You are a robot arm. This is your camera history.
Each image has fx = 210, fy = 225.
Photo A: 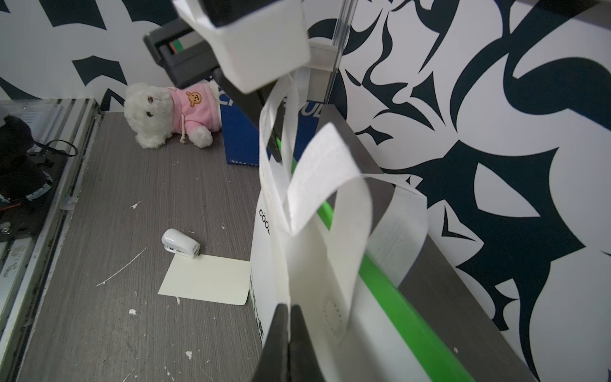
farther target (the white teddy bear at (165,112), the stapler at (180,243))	white teddy bear
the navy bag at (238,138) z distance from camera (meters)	0.458
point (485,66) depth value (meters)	0.375
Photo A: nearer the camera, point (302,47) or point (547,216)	point (302,47)
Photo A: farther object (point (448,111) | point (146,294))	point (448,111)
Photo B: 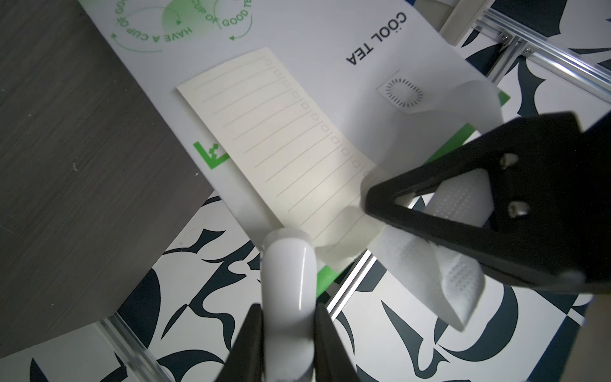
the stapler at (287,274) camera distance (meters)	0.089
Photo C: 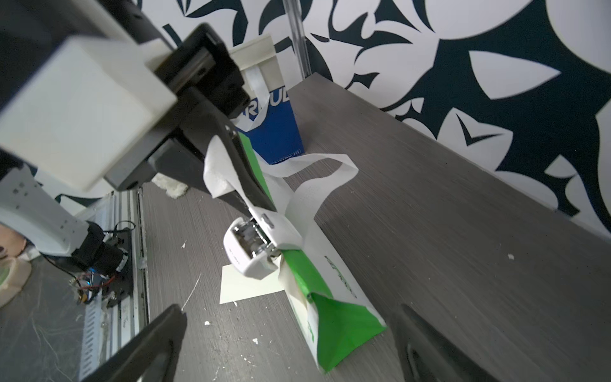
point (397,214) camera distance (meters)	0.407
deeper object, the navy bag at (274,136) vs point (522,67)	navy bag at (274,136)
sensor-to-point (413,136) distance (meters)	0.494
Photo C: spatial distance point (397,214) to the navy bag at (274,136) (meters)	0.300
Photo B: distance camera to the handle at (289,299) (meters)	0.088
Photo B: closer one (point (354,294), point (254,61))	point (254,61)
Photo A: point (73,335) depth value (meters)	0.290
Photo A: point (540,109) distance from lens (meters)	0.323
